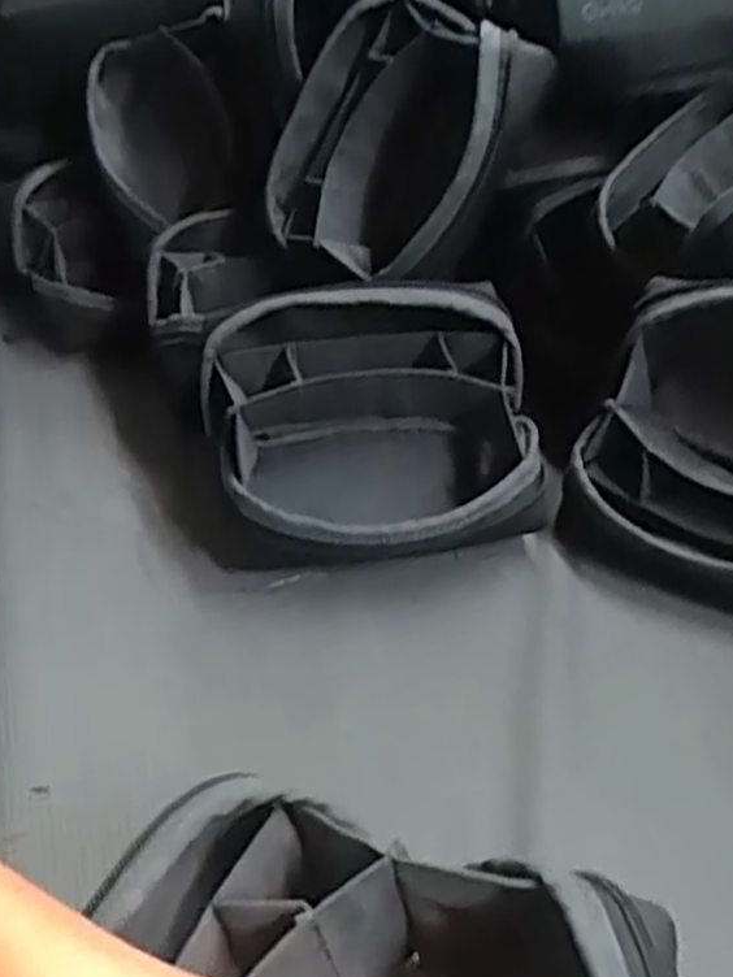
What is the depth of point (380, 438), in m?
0.42
